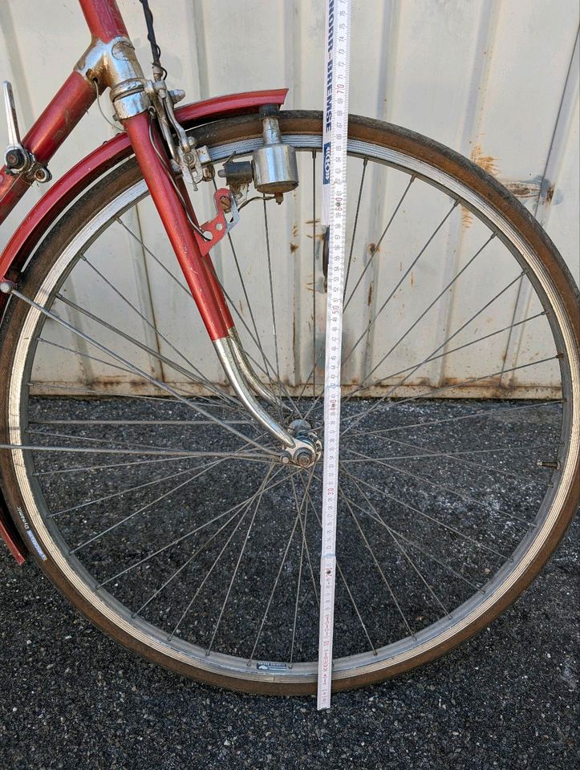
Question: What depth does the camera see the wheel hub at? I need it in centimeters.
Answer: Approx. 84.3 centimeters.

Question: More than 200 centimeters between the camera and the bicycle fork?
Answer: No.

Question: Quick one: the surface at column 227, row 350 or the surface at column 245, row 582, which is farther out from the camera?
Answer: The surface at column 245, row 582.

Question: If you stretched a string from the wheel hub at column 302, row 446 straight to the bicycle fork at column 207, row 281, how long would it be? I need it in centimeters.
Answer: Approx. 20.8 centimeters.

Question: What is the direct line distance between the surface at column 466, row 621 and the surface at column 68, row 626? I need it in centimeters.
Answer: Approx. 52.8 centimeters.

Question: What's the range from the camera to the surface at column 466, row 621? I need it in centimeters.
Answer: Approx. 93.0 centimeters.

